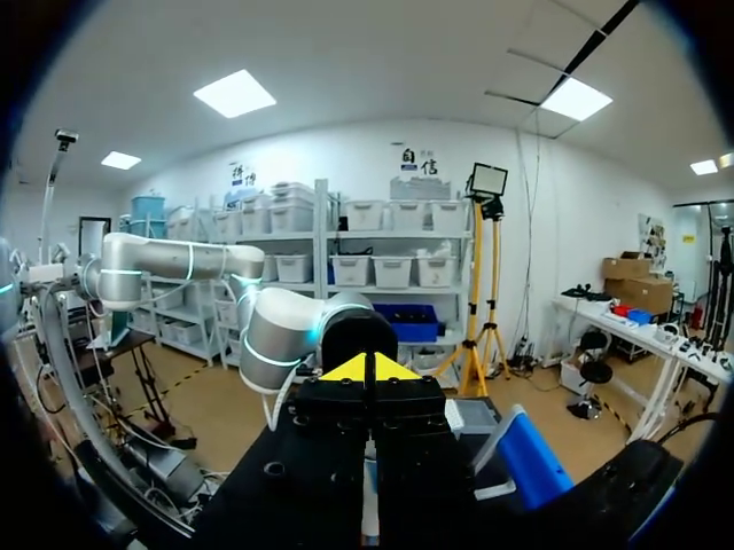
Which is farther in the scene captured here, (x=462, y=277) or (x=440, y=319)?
(x=440, y=319)

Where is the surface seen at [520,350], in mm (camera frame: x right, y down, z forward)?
(1618, 902, 2177)

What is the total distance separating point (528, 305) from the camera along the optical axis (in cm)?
218.4

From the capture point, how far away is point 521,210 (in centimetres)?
214.6

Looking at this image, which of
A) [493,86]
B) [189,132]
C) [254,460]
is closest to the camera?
[254,460]

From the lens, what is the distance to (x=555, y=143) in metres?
2.010

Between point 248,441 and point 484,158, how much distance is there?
10.563ft

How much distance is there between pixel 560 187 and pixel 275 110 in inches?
125.79

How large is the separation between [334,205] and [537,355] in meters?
2.799

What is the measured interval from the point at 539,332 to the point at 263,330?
2883 millimetres

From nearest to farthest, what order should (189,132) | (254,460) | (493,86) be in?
1. (254,460)
2. (493,86)
3. (189,132)

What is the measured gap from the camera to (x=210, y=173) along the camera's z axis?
8.153 ft

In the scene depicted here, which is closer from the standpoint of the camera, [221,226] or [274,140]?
[221,226]

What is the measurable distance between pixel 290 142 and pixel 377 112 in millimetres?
1013

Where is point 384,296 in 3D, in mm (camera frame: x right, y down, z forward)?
(126, 281, 2378)

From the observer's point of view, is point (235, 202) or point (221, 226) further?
point (235, 202)

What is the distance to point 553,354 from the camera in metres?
2.147

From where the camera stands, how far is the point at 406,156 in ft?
7.320

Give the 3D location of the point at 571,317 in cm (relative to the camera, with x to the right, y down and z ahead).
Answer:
(224.0, 56.6, 198.5)

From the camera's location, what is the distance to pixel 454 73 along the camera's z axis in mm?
1359

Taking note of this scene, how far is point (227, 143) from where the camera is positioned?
2.393 metres

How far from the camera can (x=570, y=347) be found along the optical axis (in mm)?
1937

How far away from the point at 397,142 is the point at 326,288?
1.601 metres
